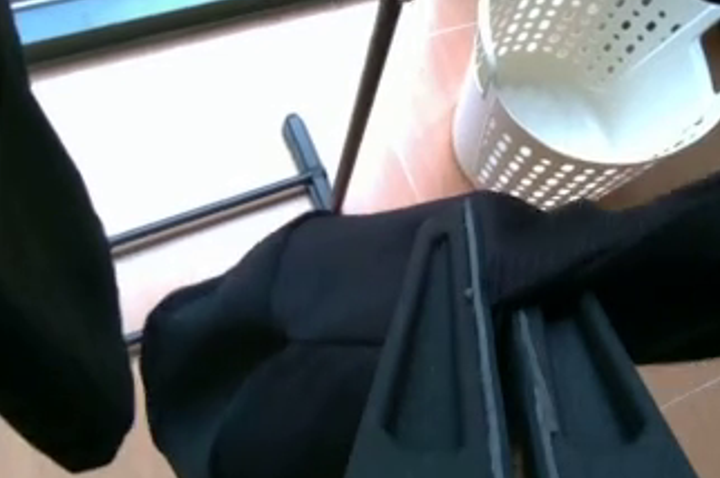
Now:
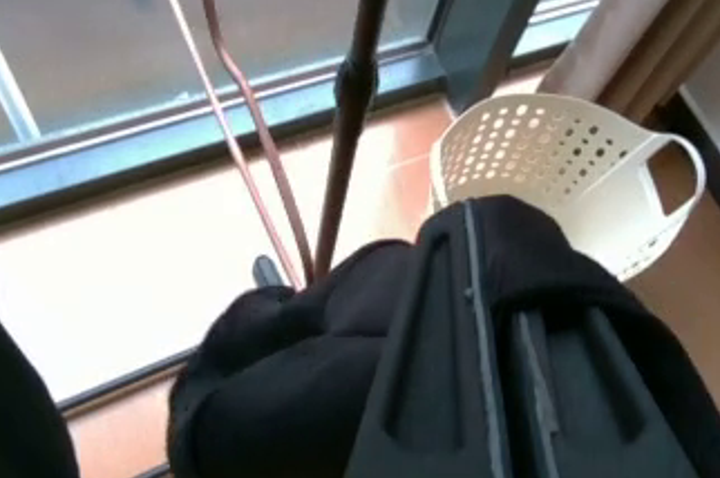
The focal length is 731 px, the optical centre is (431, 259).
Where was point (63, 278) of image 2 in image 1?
[90, 123]
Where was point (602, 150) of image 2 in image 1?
[653, 24]
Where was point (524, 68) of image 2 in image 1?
out of view
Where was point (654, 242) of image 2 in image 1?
[699, 120]
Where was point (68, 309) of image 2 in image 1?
[94, 155]
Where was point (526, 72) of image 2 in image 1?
out of view
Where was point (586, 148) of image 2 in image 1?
[637, 21]
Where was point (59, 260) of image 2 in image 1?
[85, 105]
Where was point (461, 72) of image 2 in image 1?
out of view
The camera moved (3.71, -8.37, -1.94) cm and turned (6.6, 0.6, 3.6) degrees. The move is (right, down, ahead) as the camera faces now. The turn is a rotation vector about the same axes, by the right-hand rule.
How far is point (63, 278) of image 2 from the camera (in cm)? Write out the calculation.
Same point in image 1: (90, 123)
Lens distortion: small
Corrected for the turn = (90, 123) rotated by (-6.6, -0.6, -3.6) degrees = (80, 230)
Disparity in y = 230 − 278 = -48 px
Pixels from centre = 230 − 259 = -29 px
Depth = (focal length × move down − pixels from centre × move ahead) / disparity = (731 × (-8.37) − (-29) × (-1.94)) / (-48) = (-6118.47 − 56.26) / (-48) = -6174.73 / (-48) = 128.6 cm
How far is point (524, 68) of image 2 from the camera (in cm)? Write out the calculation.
Same point in image 1: out of view, so can't triangulate
Estimated depth ≈ 163.6 cm
